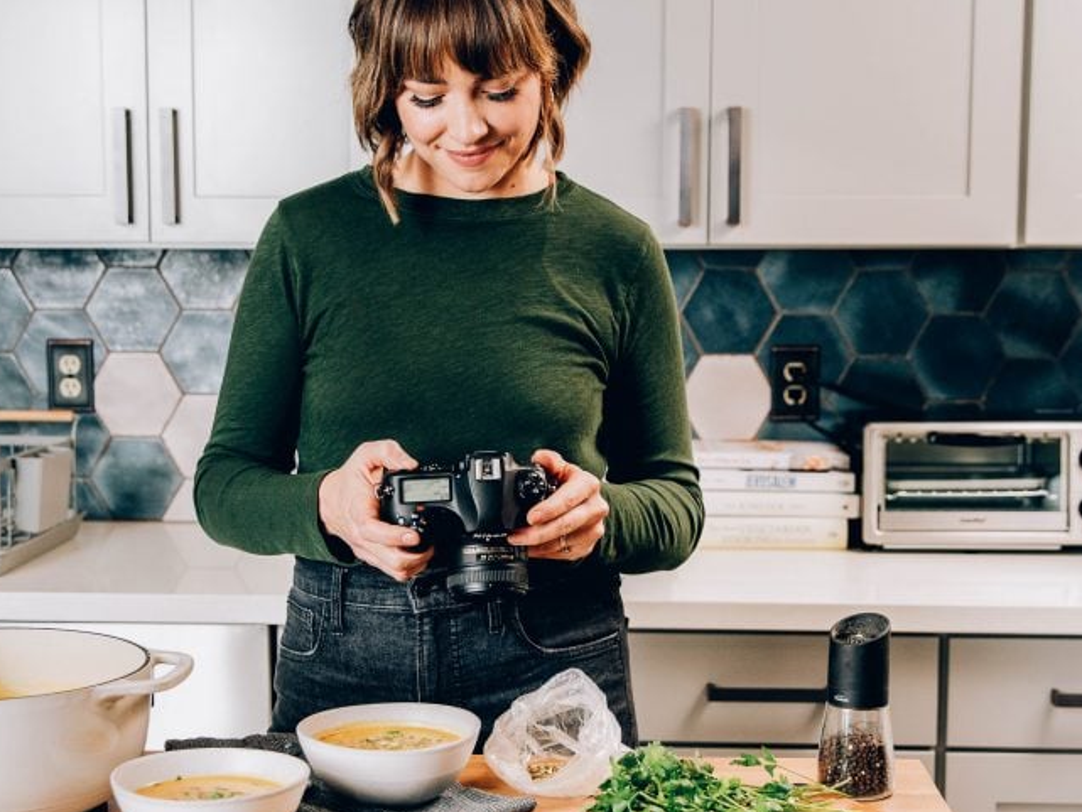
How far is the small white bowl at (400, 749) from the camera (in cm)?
118.7
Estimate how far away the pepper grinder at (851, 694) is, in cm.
127.3
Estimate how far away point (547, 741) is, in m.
1.300
